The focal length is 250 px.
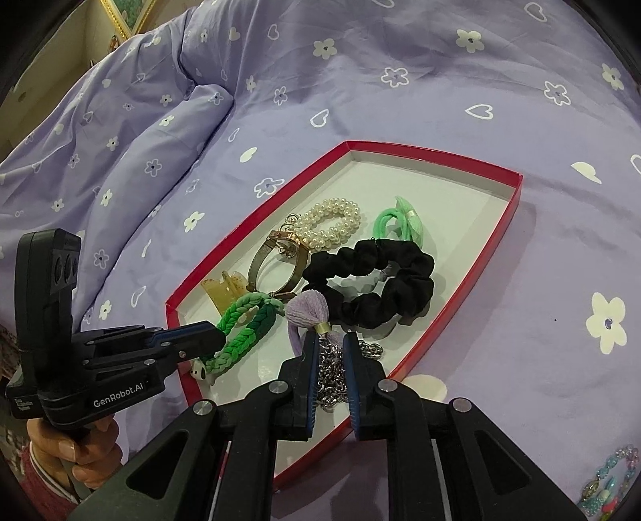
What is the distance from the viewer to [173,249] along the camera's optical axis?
0.321 meters

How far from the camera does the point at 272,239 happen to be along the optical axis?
21.4 cm

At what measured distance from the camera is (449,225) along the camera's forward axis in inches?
6.69

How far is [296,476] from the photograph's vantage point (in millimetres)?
100

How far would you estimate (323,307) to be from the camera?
0.479 ft

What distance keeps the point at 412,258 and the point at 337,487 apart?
0.140m

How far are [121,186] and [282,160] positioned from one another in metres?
0.419

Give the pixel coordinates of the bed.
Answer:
[401, 59]

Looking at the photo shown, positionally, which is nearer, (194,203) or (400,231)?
(400,231)

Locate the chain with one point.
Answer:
(333,376)

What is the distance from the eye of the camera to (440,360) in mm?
119

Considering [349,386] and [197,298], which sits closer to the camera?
[349,386]

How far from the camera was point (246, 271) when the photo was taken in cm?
23.1

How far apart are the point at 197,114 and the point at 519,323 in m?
0.708

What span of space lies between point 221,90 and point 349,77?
0.412 m

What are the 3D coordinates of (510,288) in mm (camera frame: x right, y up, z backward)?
(114, -8, -122)

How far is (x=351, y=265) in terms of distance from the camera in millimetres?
155

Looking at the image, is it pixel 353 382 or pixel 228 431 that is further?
pixel 353 382

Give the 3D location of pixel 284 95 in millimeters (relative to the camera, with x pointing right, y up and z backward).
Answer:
(-80, 347, -381)
